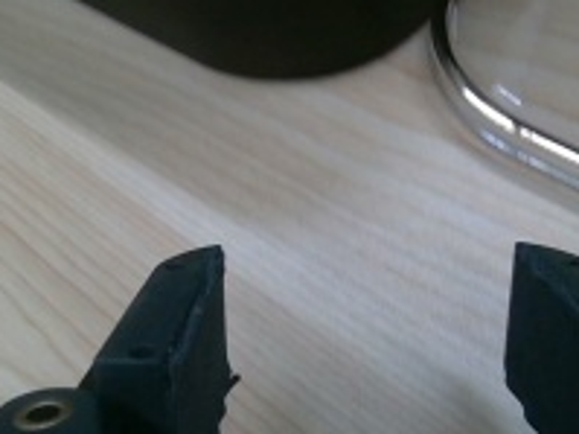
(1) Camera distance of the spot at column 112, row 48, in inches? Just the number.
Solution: 7
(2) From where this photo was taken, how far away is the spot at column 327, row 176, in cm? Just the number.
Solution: 15
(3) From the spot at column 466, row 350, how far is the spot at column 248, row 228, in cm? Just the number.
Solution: 5
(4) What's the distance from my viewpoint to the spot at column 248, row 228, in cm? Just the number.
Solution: 14
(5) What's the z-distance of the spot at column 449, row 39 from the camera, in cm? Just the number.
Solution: 16
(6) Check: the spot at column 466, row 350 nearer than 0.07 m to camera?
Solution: no
